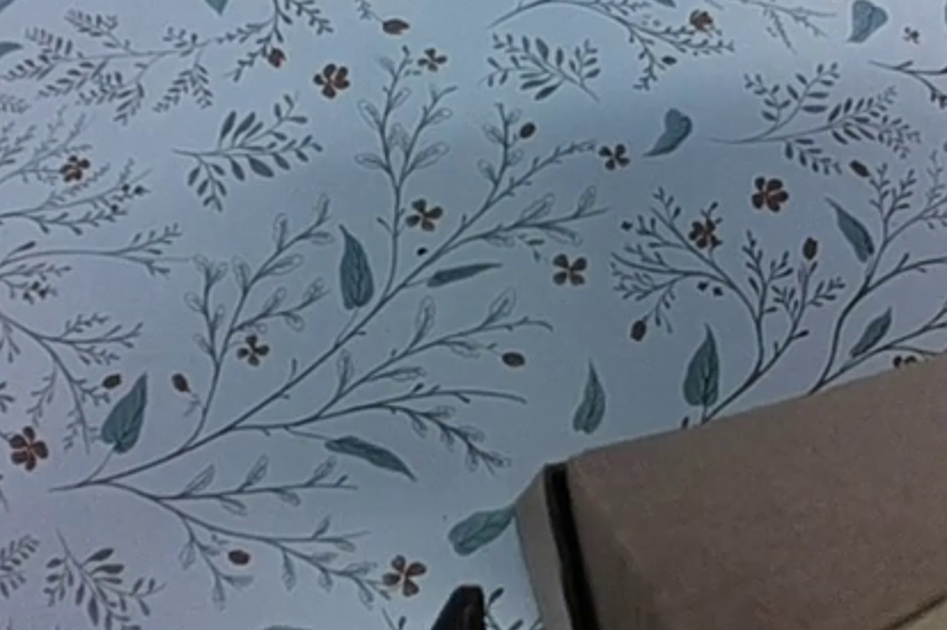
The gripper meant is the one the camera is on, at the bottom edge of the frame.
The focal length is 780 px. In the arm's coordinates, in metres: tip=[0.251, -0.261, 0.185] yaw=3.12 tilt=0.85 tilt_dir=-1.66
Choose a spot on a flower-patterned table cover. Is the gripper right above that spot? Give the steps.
Flower-patterned table cover: at (372, 111)
Where the gripper would land: (518, 571)
Gap right in the picture ≈ -0.068 m
Gap up in the picture ≈ 0.186 m
Picture right, in the arm's axes = (cos(yaw), sin(yaw)) = (cos(3.12), sin(3.12)) = (-1.000, 0.022)
Picture up, in the arm's axes = (-sin(yaw), cos(yaw)) = (-0.022, -1.000)
Move = gap right × picture right + gap up × picture up = -0.068 × (-1.000, 0.022) + 0.186 × (-0.022, -1.000) = (0.064, -0.187) m
Goal = tip + move = (0.251, -0.261) + (0.064, -0.187) = (0.315, -0.448) m
Length of the move = √(0.064² + (-0.187)²) = 0.198 m
Lined up (within 0.02 m)? 0.198 ≥ 0.02, so no
